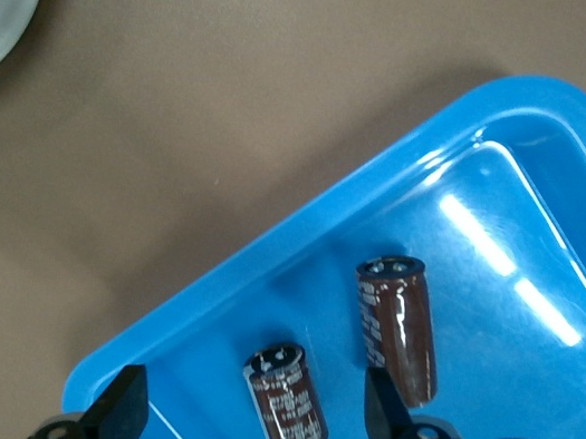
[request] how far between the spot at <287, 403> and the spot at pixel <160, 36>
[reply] about 170 mm
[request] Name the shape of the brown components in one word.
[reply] Cylindrical
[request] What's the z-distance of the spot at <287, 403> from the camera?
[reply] about 188 mm
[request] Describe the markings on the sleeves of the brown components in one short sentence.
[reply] The brown sleeves have pale printed lettering on them.
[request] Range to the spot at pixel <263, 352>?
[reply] about 206 mm
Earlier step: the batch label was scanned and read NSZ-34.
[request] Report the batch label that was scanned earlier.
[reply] The scanned batch label was NSZ-34.
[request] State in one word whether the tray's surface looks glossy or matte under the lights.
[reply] Glossy
